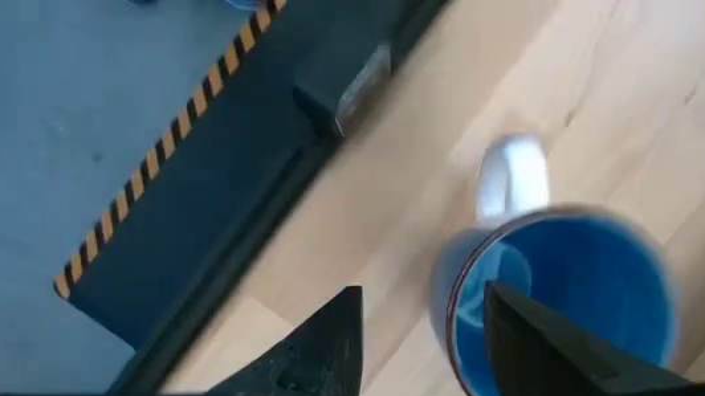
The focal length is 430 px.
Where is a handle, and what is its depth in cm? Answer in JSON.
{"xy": [514, 171], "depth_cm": 17.4}
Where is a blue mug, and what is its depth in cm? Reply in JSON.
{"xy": [565, 252], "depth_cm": 21.1}
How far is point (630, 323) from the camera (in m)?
0.173
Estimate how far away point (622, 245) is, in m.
0.161
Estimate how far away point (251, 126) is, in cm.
24.7
